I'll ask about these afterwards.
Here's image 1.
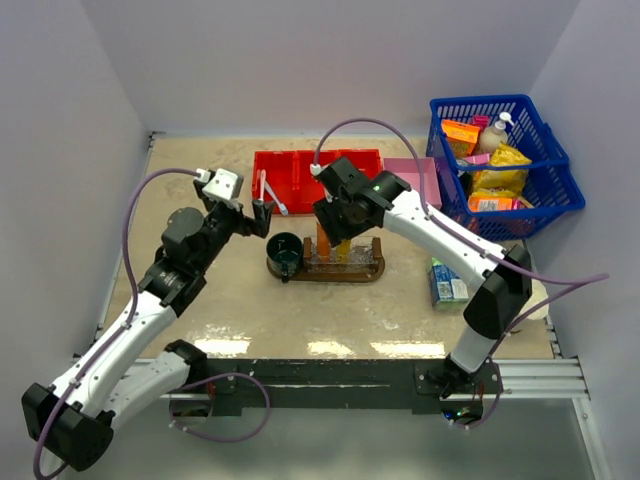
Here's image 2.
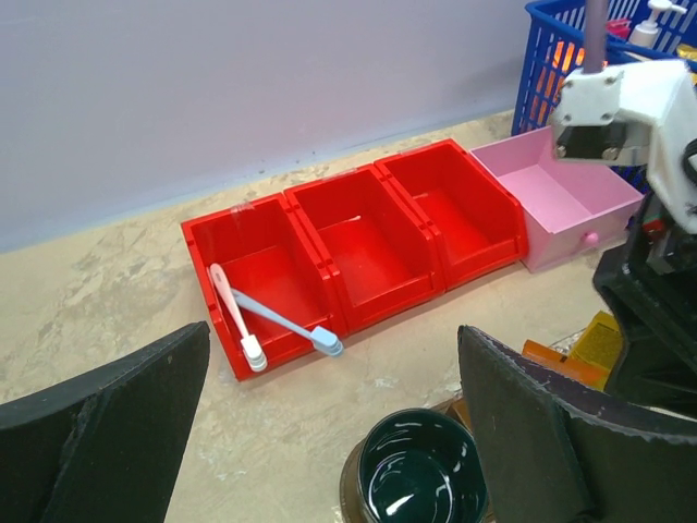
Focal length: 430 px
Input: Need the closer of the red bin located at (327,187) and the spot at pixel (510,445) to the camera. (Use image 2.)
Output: spot at pixel (510,445)
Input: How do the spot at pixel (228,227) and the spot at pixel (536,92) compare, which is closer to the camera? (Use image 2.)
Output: spot at pixel (228,227)
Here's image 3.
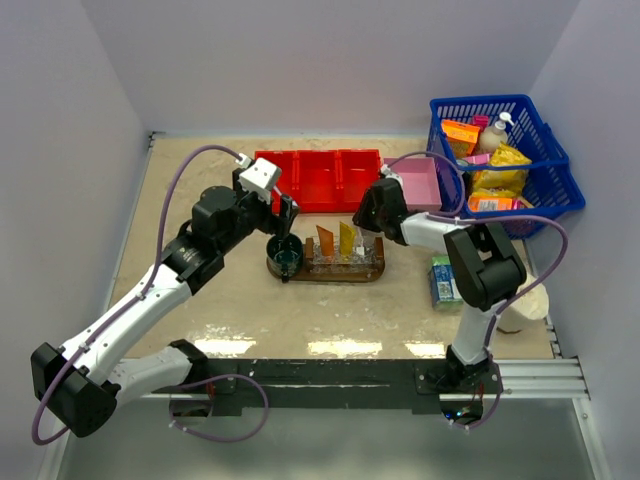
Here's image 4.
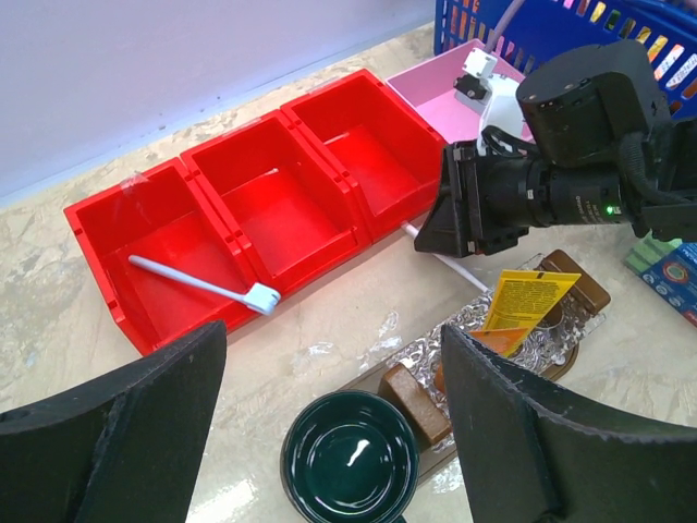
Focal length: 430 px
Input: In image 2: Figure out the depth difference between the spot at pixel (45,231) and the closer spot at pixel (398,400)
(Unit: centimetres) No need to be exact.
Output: 14
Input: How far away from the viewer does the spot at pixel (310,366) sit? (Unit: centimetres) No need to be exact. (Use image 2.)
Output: 45
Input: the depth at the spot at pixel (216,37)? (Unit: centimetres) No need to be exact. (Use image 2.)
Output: 50
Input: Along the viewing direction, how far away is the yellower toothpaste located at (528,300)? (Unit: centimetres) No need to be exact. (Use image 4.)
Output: 27
